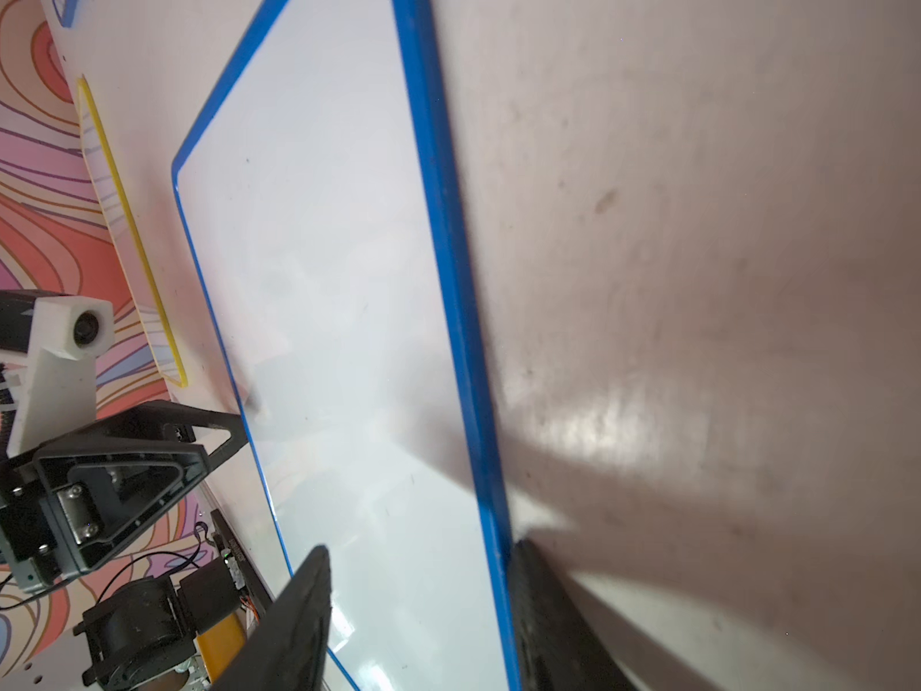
<question>Is the gripper pointing at the blue-edged rectangular whiteboard at (317, 178) tightly enough, meaning within 2 inches?
A. Yes
B. No</question>
<answer>B</answer>
<question>In the approach direction, what's the distance between the fingertips and the blue-edged rectangular whiteboard at (317, 178)?
A. 0.7 inches
B. 1.3 inches
C. 0.4 inches
D. 2.2 inches</question>
<answer>D</answer>
